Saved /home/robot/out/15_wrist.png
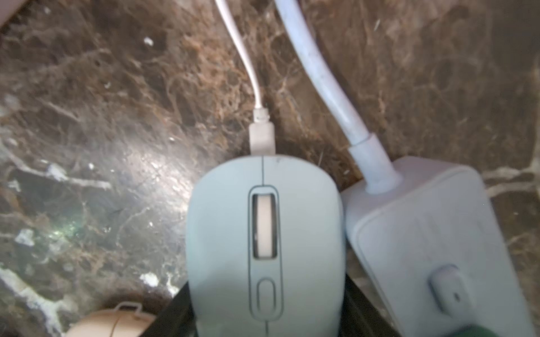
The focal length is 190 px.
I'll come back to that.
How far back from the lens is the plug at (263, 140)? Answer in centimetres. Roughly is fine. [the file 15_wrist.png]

8cm

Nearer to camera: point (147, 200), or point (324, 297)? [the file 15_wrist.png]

point (324, 297)

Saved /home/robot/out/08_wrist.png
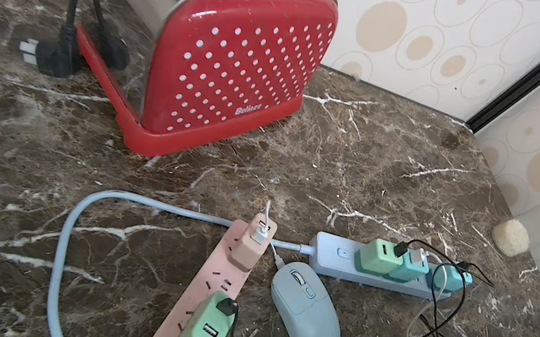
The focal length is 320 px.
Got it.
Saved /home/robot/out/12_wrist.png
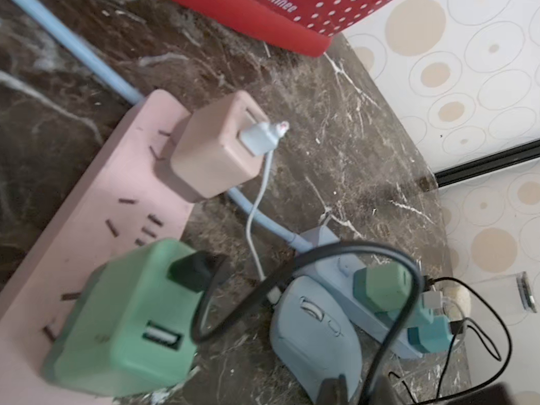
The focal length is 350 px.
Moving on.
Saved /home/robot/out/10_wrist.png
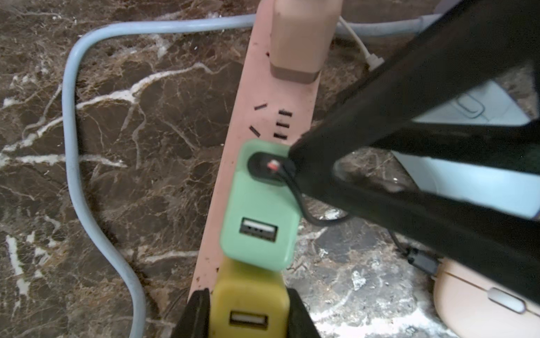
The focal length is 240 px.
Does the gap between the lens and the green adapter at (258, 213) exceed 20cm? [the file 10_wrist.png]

no

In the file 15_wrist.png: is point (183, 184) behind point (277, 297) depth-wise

yes

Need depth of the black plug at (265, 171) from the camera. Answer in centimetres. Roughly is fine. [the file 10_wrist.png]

8cm

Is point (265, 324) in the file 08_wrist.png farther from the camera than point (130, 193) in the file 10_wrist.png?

yes

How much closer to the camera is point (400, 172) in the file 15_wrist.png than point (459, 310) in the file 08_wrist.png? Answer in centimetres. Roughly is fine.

40cm

